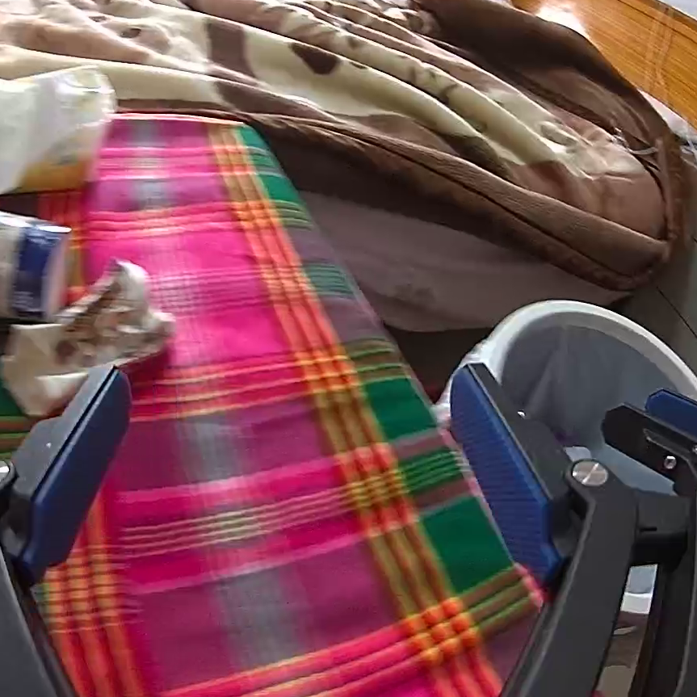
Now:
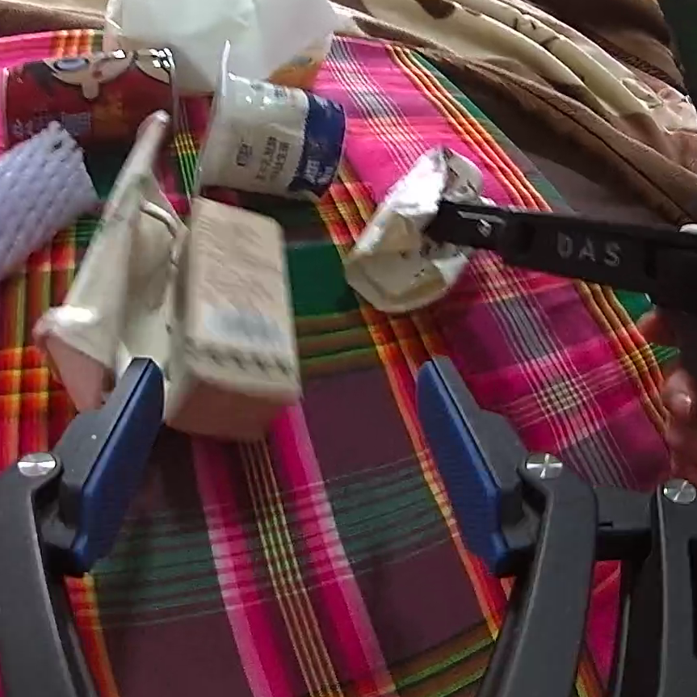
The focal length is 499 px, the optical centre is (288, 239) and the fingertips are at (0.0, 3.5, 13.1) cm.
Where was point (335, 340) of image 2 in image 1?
[3, 440]
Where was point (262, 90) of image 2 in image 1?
out of view
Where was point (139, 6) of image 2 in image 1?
out of view
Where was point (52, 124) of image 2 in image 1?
out of view
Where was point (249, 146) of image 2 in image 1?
out of view
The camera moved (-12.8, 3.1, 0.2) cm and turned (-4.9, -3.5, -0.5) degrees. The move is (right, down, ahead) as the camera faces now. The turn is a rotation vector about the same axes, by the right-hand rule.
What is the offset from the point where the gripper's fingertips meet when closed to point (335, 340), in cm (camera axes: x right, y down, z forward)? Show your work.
In image 1: (3, 440)
Lens distortion: too large to triangulate
Depth: about 18.5 cm
Right of the camera = (x - centre x) * depth / focal length = (335 - 288) * 18.5 / 499 = 1.7 cm
Down from the camera = (y - centre y) * depth / focal length = (340 - 239) * 18.5 / 499 = 3.7 cm
From the fingertips = (right, down, depth) - fingertips = (1.7, 3.7, 18.5) - (0.0, 3.5, 13.1) = (1.7, 0.2, 5.4) cm
Between the fingers? no
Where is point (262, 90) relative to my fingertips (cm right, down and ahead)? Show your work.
In image 1: out of view, so can't triangulate
Depth: about 20.5 cm
Right of the camera: about -1.1 cm
Down from the camera: about -6.3 cm
From the fingertips = (right, down, depth) - fingertips = (-1.1, -6.3, 20.5) - (0.0, 3.5, 13.1) = (-1.1, -9.8, 7.4) cm
Between the fingers? no
